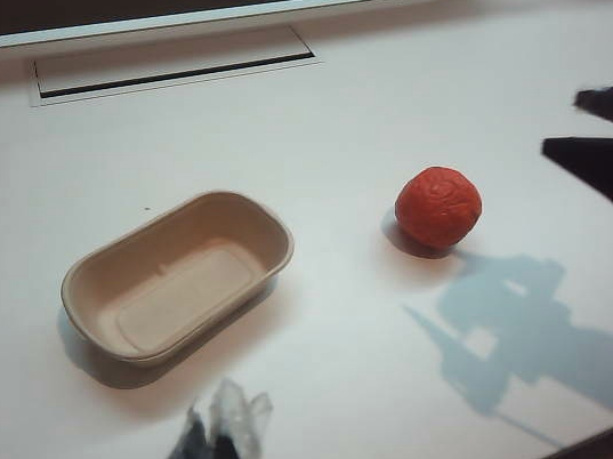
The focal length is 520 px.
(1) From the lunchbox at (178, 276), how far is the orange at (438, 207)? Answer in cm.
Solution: 24.1 centimeters.
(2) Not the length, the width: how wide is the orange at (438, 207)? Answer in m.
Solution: 0.074 meters.
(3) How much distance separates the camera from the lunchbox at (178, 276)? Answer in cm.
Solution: 47.1 centimeters.
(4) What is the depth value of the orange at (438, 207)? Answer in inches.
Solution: 18.1 inches.
